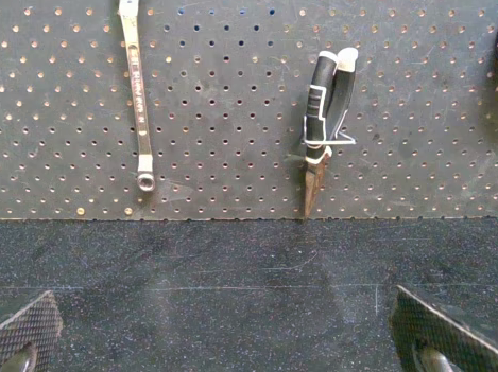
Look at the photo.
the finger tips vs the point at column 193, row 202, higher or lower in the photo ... lower
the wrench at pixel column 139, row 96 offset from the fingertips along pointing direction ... 24.0 centimeters
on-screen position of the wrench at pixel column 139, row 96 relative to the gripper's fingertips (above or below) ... above
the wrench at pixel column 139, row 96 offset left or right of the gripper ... left by 8.5 centimeters
